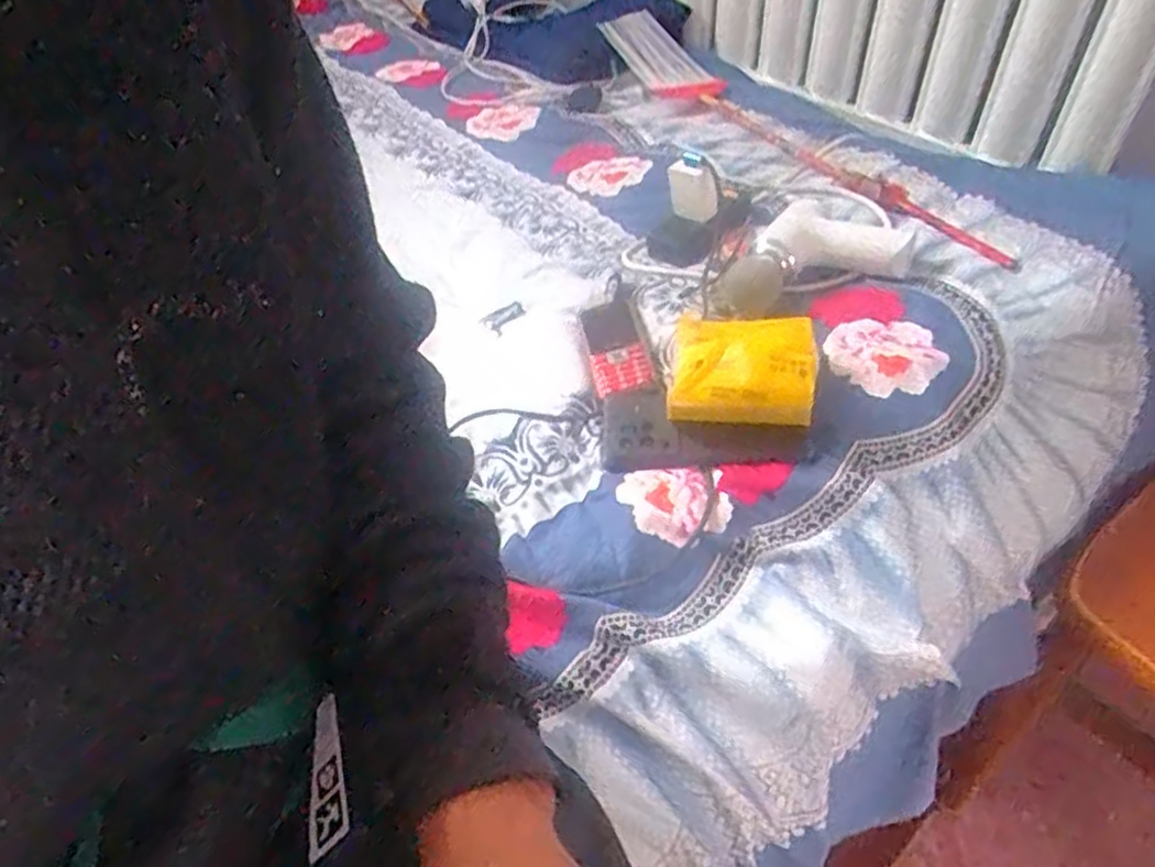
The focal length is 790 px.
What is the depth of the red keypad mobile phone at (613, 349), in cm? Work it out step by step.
Opposite edges: (603, 303), (630, 391)
Actual size across the view ~ 8.5 cm
Apparent size = sqrt((630 - 603)**2 + (391 - 303)**2) = 92 px
Distance = focal length * actual size / apparent size = 790 * 8.5 / 92 = 73.0 cm
